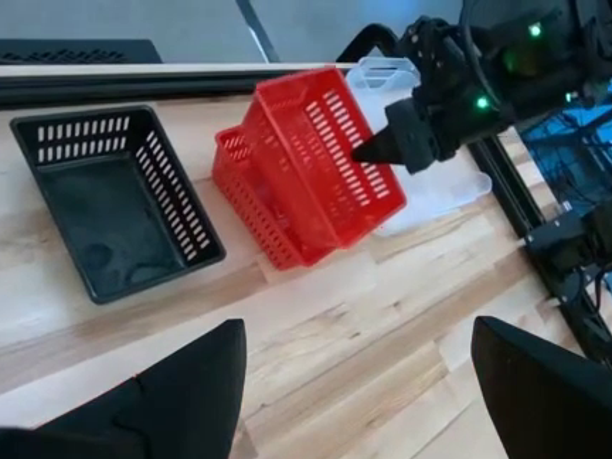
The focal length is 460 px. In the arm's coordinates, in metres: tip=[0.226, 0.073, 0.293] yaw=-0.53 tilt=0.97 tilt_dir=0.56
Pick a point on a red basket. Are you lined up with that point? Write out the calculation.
Red basket: at (339, 196)
Going straight down, the gripper lands at: (101, 442)
Gap right in the picture ≈ 0.176 m
Gap up in the picture ≈ 0.251 m
Picture right, in the arm's axes = (cos(yaw), sin(yaw)) = (cos(-0.53), sin(-0.53)) = (0.863, -0.506)
Picture up, in the arm's axes = (-sin(yaw), cos(yaw)) = (0.506, 0.863)
Move = gap right × picture right + gap up × picture up = 0.176 × (0.863, -0.506) + 0.251 × (0.506, 0.863) = (0.279, 0.128) m
New position = tip + move = (0.226, 0.073) + (0.279, 0.128) = (0.505, 0.201) m
Distance to move = √(0.279² + 0.128²) = 0.307 m
Lined up (within 0.02 m)? 0.307 ≥ 0.02, so no
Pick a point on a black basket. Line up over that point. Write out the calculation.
Black basket: at (132, 220)
Going straight down, the gripper lands at: (101, 442)
Gap right in the picture ≈ -0.012 m (measured in the arm's xy plane; from this camera angle, the point appears right of the landing spot)
Gap up in the picture ≈ 0.187 m
Picture right, in the arm's axes = (cos(yaw), sin(yaw)) = (cos(-0.53), sin(-0.53)) = (0.863, -0.506)
Picture up, in the arm's axes = (-sin(yaw), cos(yaw)) = (0.506, 0.863)
Move = gap right × picture right + gap up × picture up = -0.012 × (0.863, -0.506) + 0.187 × (0.506, 0.863) = (0.084, 0.167) m
New position = tip + move = (0.226, 0.073) + (0.084, 0.167) = (0.310, 0.240) m
Distance to move = √(0.084² + 0.167²) = 0.187 m
Lined up before the move (within 0.02 m)? 0.187 ≥ 0.02, so no
